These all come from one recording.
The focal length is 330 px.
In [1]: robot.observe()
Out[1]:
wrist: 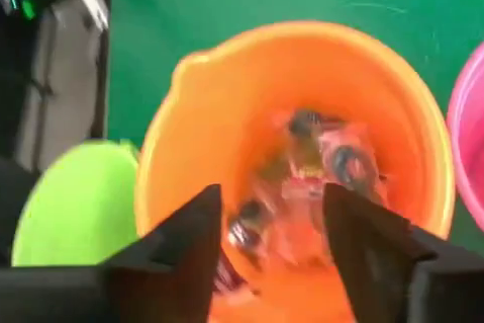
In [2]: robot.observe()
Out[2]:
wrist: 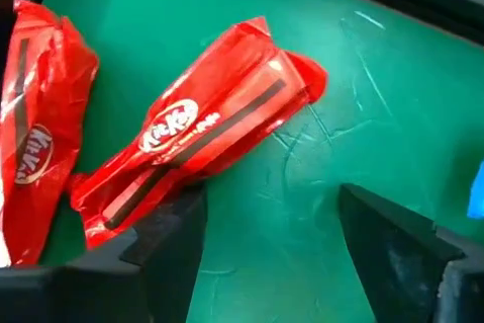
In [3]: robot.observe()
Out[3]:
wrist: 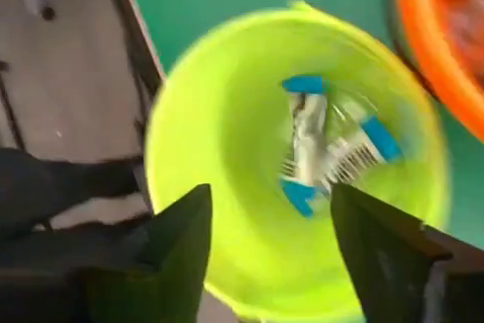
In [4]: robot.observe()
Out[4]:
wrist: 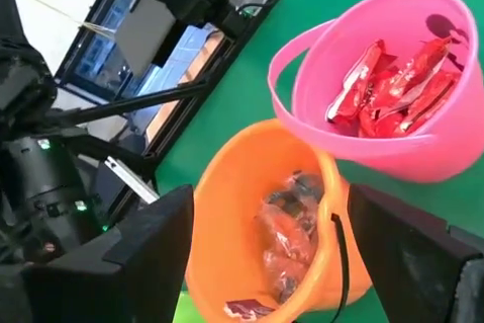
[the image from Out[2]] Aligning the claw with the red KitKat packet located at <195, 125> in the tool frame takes two centimetres left and three centimetres up.
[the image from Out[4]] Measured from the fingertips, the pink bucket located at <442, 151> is seventeen centimetres away.
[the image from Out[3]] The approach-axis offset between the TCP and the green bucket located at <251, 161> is twelve centimetres.
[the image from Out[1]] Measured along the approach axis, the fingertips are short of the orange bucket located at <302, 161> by eleven centimetres.
